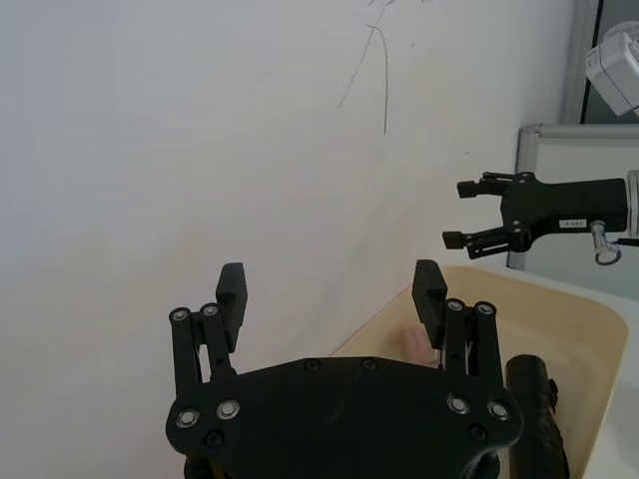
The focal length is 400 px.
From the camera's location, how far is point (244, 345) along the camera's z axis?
0.36 m

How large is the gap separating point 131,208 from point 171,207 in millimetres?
28

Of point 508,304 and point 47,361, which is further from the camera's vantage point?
point 508,304

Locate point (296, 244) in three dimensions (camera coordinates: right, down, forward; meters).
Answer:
(-0.023, 0.001, 0.385)

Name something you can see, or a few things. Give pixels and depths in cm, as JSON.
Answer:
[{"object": "pale panel", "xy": [584, 160], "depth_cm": 74.4}]

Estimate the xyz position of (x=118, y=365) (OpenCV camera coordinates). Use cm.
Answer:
(-14.5, 8.7, 28.0)

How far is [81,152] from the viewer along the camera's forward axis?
9.17 inches

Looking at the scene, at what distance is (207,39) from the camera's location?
0.886 ft

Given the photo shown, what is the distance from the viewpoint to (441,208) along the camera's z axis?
58.8cm

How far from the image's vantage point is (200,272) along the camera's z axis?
0.31 meters

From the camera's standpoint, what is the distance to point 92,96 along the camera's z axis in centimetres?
23.0

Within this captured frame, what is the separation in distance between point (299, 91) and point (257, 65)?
0.05m

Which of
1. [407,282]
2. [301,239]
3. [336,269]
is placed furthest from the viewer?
[407,282]

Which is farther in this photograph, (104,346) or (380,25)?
(380,25)

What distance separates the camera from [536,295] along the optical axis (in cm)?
54.1

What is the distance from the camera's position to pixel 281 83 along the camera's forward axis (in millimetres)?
325

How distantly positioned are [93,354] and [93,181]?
118 millimetres

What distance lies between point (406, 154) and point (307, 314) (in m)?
0.23
